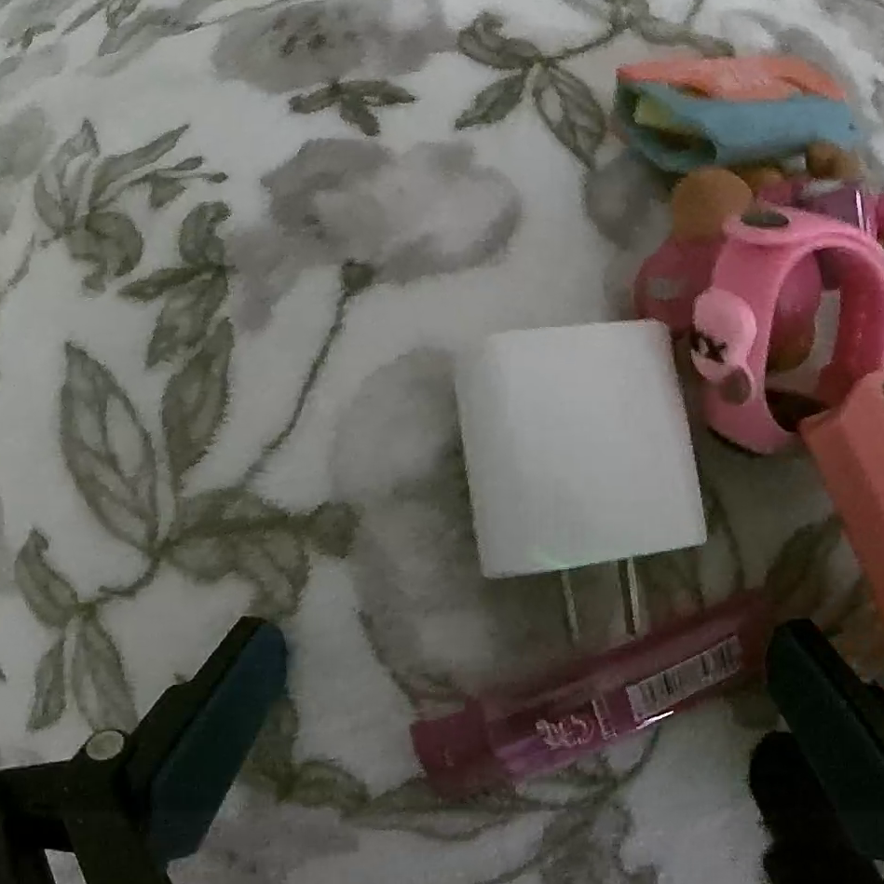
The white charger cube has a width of four centimetres.
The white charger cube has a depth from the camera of ten centimetres.
